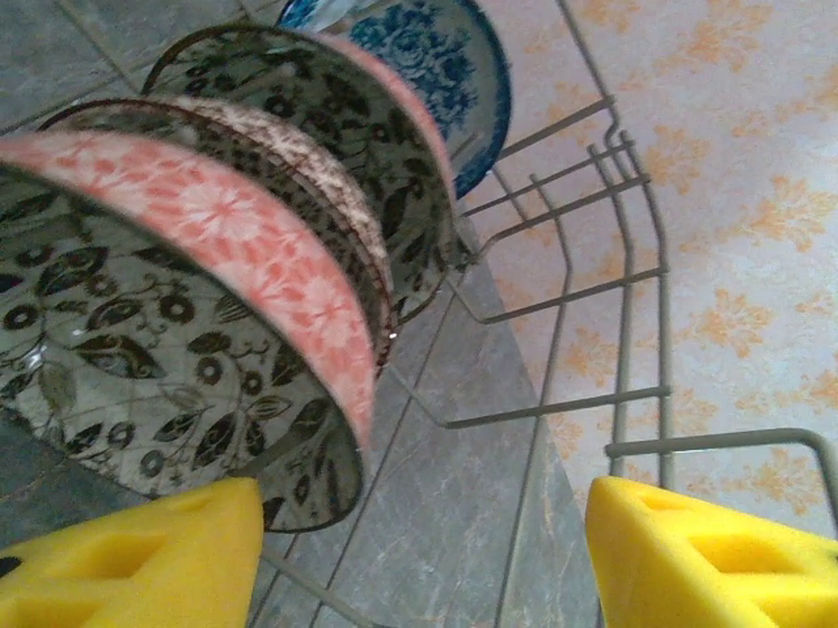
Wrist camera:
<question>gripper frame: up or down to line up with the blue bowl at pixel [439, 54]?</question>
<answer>Up.</answer>
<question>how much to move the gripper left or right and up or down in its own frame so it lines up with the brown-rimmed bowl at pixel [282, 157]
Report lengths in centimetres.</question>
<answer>Left 3.4 cm; up 5.2 cm.</answer>
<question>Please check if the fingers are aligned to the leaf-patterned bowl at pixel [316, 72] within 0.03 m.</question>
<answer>No.</answer>
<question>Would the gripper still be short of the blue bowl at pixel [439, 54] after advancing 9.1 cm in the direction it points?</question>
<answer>Yes.</answer>
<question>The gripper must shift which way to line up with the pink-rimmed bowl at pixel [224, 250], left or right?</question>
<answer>Left.</answer>
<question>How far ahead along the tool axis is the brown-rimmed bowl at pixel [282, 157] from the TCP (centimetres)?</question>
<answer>About 5.6 cm.</answer>
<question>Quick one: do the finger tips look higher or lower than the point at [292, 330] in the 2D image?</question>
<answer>Lower.</answer>
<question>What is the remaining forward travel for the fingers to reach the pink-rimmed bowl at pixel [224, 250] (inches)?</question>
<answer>About 0.3 in.</answer>
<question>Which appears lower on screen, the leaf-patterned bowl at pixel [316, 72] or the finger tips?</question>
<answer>The finger tips.</answer>
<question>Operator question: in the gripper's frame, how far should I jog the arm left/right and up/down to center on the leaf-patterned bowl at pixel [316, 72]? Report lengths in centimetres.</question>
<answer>Left 3.1 cm; up 7.0 cm.</answer>
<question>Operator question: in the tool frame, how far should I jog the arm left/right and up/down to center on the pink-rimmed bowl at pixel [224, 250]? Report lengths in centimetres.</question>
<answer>Left 3.2 cm; up 4.5 cm.</answer>
